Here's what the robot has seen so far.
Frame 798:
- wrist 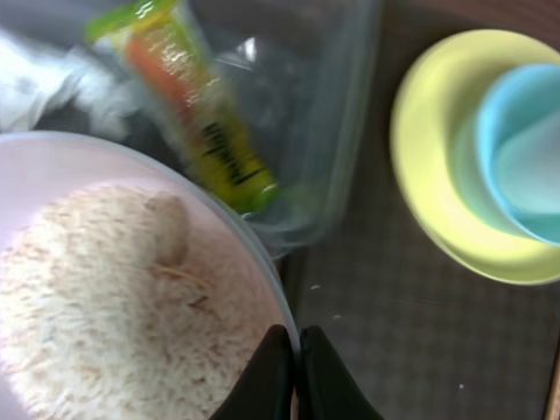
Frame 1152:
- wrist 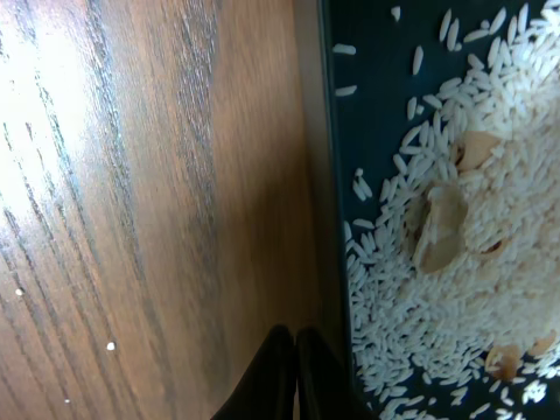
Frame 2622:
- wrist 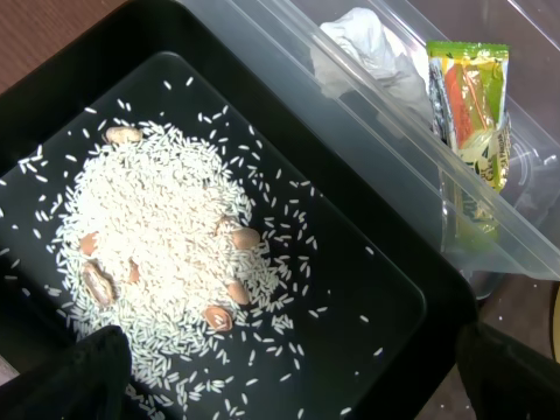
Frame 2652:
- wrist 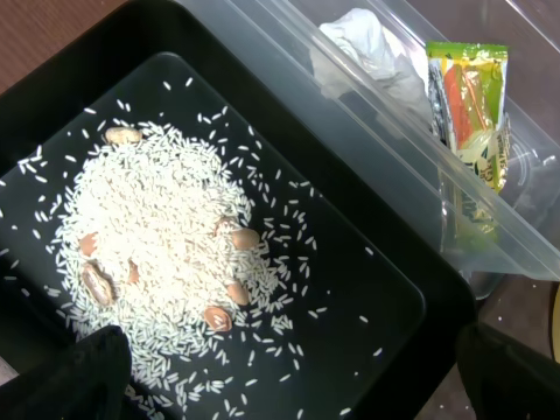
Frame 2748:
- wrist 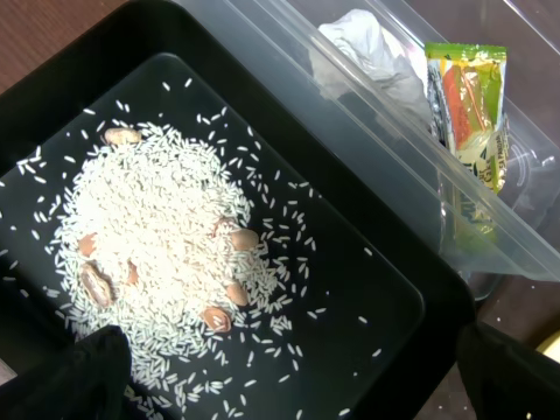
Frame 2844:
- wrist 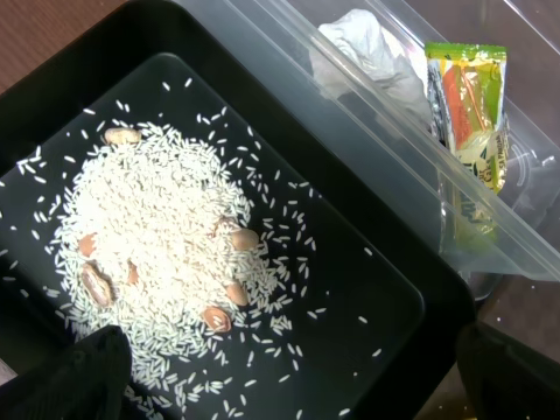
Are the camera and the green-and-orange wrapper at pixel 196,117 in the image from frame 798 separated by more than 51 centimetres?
No.
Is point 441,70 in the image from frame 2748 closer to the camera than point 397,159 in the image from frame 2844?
No.
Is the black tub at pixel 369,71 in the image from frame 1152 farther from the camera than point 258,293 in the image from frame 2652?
No.
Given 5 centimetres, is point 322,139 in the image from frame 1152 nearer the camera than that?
No.
